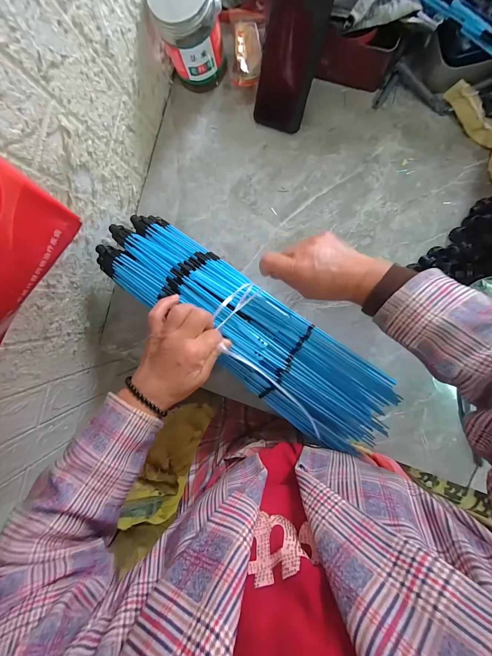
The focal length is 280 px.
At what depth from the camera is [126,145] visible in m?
0.435

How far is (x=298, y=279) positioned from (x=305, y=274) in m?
0.011

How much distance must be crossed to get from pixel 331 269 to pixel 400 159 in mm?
283

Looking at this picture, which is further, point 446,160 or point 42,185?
point 446,160

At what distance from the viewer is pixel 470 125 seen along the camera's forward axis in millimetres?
421

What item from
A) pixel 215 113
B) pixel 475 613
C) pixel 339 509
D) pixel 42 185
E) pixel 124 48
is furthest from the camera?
pixel 215 113

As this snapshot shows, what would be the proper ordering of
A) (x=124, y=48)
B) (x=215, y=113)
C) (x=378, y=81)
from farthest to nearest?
1. (x=215, y=113)
2. (x=378, y=81)
3. (x=124, y=48)

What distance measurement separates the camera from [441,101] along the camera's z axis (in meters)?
0.429

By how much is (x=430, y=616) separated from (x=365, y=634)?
0.034m

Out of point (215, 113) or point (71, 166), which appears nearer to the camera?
point (71, 166)

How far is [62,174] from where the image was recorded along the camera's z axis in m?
0.349

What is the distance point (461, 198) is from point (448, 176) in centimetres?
4.0

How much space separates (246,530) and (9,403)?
0.371 m

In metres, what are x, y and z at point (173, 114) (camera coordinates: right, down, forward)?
(-0.125, -0.368, 0.486)

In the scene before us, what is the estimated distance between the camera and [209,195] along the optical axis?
48.7 cm

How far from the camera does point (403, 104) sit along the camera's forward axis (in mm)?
442

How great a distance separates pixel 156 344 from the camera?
0.324m

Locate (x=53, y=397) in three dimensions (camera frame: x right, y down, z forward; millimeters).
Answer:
(-321, 116, 469)

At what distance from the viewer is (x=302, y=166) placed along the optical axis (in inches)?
18.39

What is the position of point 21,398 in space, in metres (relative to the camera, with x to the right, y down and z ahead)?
(-0.323, 0.102, 0.405)

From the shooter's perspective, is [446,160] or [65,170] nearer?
[65,170]

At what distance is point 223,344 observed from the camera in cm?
33.9

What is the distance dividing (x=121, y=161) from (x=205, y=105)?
17.7 centimetres
